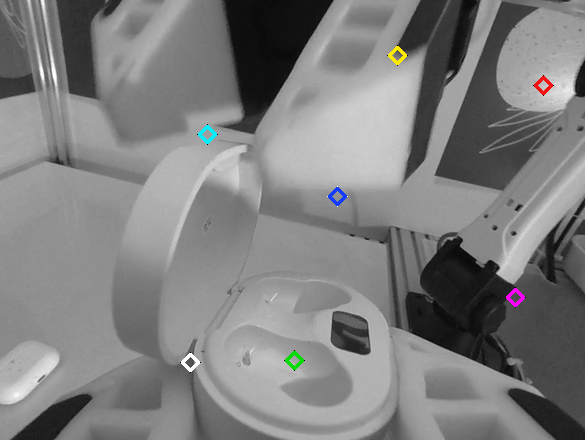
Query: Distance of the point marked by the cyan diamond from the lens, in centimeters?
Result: About 72.1 centimetres.
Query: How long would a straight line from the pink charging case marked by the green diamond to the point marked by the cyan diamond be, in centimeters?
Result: Somewhere around 70.2 centimetres.
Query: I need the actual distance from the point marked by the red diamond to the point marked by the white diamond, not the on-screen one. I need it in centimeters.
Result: Estimated: 70.5 centimetres.
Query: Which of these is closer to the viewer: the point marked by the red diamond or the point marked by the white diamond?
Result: The point marked by the white diamond is closer to the camera.
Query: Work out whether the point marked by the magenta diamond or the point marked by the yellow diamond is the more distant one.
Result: Looks like the point marked by the magenta diamond.
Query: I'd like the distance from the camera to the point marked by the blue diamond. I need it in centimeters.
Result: Depth: 73.3 centimetres.
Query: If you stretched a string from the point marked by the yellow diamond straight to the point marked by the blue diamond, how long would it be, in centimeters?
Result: 66.5 centimetres or so.
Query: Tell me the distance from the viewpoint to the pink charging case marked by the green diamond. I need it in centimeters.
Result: Its depth is about 7.0 centimetres.
